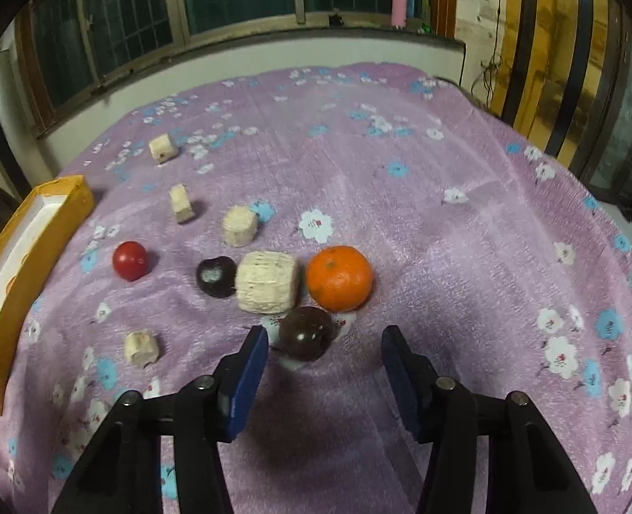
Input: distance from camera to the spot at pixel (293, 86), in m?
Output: It's roughly 0.405 m from the lens.
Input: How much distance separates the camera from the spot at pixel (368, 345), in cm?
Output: About 12.2 cm from the camera.
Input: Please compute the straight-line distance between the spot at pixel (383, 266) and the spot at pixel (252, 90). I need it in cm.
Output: That's roughly 45.5 cm.
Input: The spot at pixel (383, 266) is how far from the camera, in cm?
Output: About 14.7 cm from the camera.
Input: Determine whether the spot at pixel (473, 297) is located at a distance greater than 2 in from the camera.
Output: Yes
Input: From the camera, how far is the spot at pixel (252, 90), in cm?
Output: Estimated at 42.4 cm.
